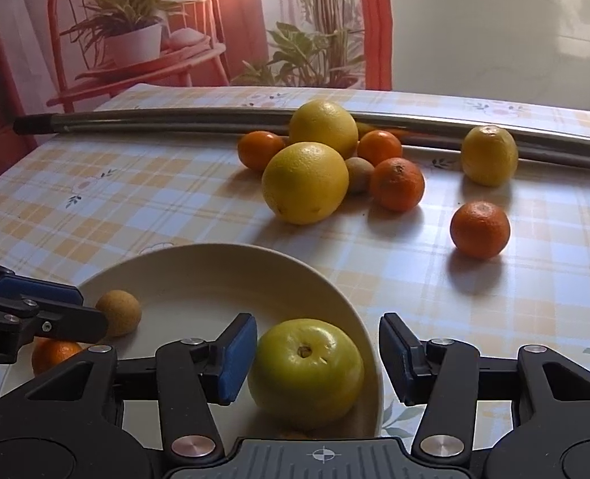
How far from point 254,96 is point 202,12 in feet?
1.907

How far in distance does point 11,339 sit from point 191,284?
0.139m

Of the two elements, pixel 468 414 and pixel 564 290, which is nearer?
pixel 468 414

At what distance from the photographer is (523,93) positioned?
1299 mm

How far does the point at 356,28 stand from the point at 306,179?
1.032m

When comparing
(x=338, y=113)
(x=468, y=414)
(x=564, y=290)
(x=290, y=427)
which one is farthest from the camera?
(x=338, y=113)

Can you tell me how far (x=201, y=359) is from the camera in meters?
0.099

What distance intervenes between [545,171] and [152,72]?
0.962 m

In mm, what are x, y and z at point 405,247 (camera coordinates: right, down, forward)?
(74, 6, 278)

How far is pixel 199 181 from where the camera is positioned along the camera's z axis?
38.4 cm

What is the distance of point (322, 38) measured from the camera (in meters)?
1.109

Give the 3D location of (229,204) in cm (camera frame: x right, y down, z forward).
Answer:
(-5.5, -2.9, 34.8)

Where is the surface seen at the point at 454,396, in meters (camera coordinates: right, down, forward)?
(0.030, 0.030, 0.072)

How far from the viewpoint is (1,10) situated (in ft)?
2.384

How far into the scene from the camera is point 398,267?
26.4 cm

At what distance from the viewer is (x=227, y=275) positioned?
10.15 inches

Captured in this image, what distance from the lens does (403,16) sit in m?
1.259

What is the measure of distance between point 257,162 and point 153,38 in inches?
31.07

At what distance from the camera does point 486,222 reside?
0.242 m

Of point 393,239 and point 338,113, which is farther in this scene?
point 338,113

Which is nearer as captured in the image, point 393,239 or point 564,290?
point 564,290

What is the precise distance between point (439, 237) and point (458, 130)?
4.93 inches

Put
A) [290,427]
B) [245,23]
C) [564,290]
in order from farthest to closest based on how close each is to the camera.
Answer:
[245,23]
[564,290]
[290,427]
